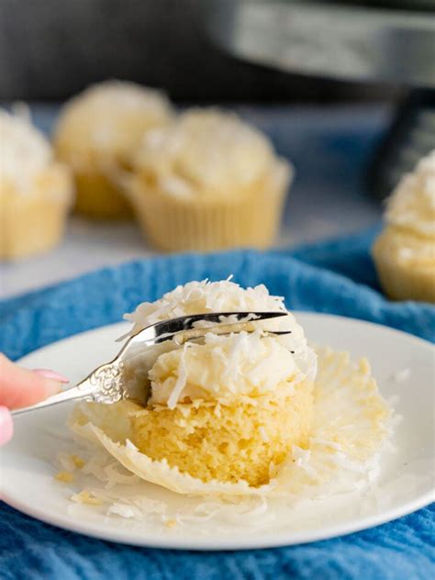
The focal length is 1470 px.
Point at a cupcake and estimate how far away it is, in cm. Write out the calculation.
Pixel: (240, 407)
Opposite edges: (81, 404), (386, 418)
Span in the image = √((386 − 81)² + (418 − 404)²) = 305 px
True span ≈ 9.5 cm
Depth = focal length × true span ÷ span in the image = 1470 × 9.5 ÷ 305 = 45.8 cm
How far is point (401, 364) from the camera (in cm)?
52.1
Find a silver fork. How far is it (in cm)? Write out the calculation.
Pixel: (144, 339)
Opposite edges: (12, 413), (282, 311)
Span in the image = √((282 − 12)² + (413 − 311)²) = 289 px
True span ≈ 9.1 cm
Depth = focal length × true span ÷ span in the image = 1470 × 9.1 ÷ 289 = 46.3 cm
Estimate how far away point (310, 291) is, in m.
0.63
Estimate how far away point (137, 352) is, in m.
0.47
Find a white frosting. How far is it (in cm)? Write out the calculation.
Pixel: (226, 348)
Opposite edges: (132, 333), (314, 353)
Span in the image = √((314 − 132)² + (353 − 333)²) = 183 px
True span ≈ 5.7 cm
Depth = focal length × true span ÷ span in the image = 1470 × 5.7 ÷ 183 = 45.8 cm
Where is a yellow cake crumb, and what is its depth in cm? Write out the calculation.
Pixel: (228, 434)
Opposite edges: (135, 443), (309, 425)
Span in the image = √((309 − 135)² + (443 − 425)²) = 175 px
True span ≈ 5.4 cm
Depth = focal length × true span ÷ span in the image = 1470 × 5.4 ÷ 175 = 45.4 cm
